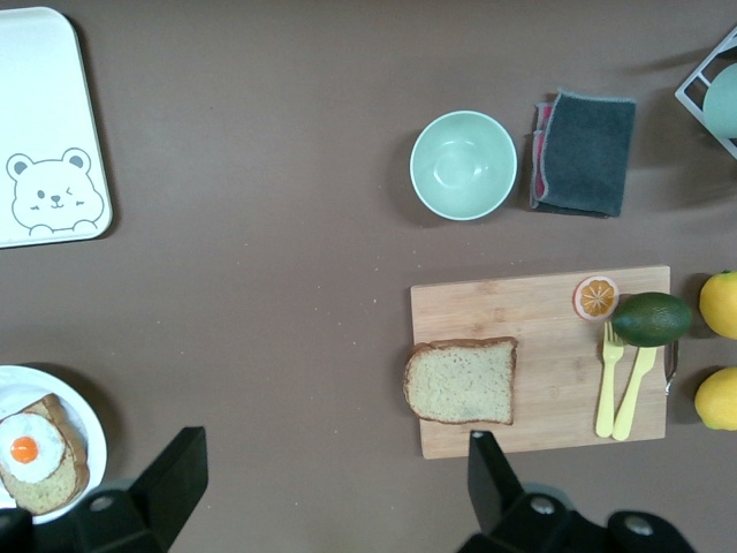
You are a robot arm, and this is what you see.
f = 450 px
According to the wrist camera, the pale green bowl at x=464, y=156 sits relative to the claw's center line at 16.3 centimetres up.
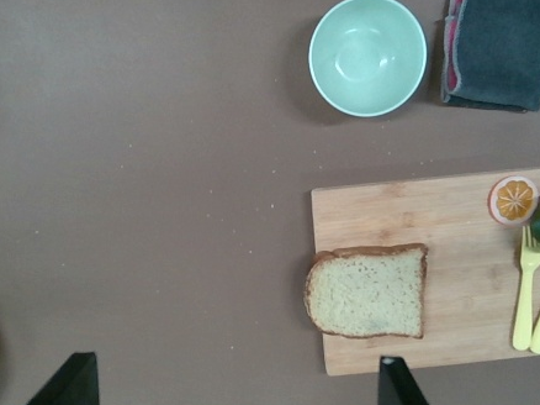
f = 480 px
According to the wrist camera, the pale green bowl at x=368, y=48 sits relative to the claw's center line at 17.5 centimetres up.
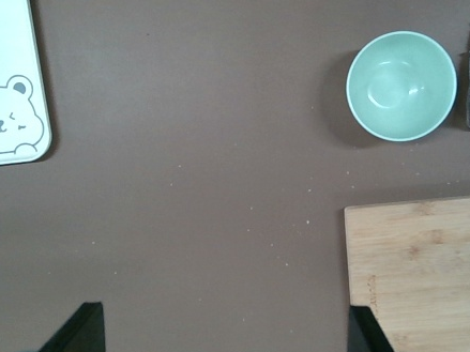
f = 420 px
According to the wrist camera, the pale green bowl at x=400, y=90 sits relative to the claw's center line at 10.9 centimetres up.
